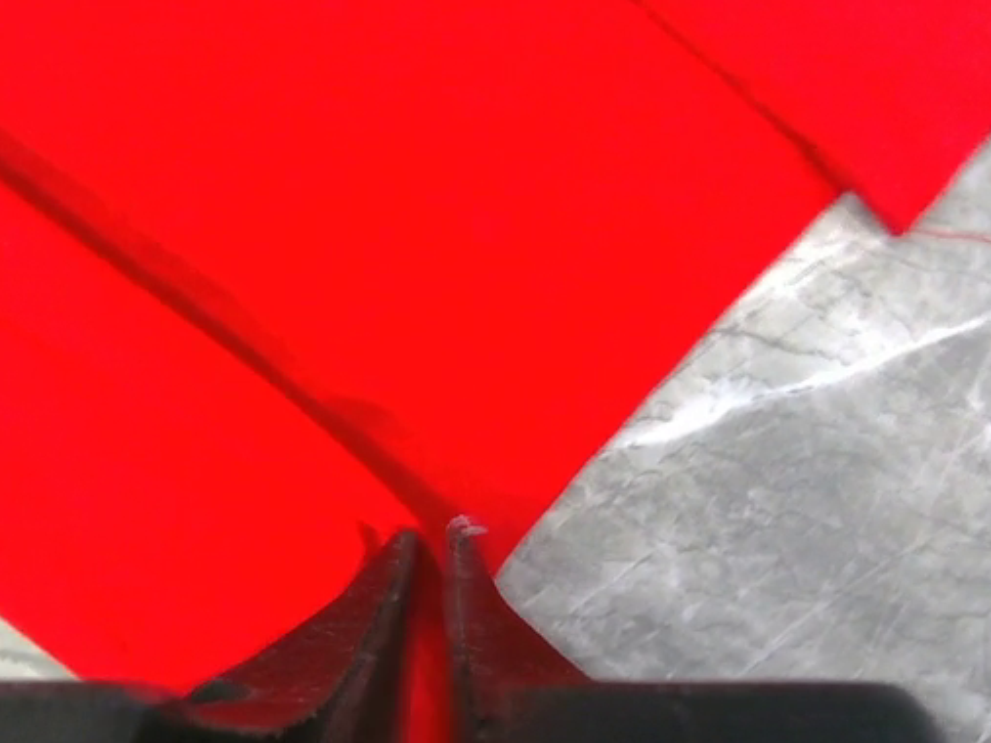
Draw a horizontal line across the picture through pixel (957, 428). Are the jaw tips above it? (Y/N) N
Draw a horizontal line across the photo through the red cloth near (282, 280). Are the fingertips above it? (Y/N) N
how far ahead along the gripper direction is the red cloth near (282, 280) 4.8 cm
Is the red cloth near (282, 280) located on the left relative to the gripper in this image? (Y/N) Y
